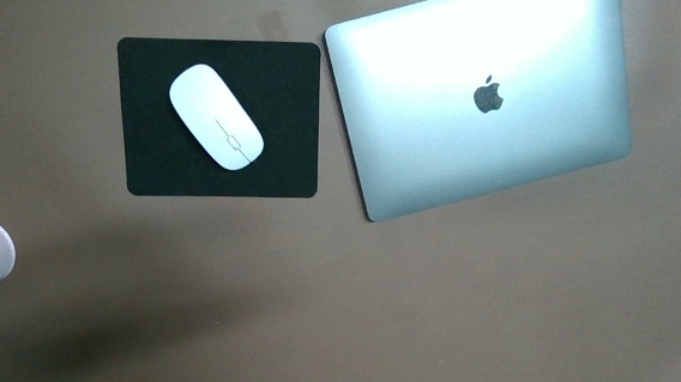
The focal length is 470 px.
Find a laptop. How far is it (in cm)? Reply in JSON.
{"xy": [486, 89], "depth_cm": 48.7}
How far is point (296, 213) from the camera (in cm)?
51.9
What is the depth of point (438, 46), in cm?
47.3
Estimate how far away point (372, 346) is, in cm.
56.7
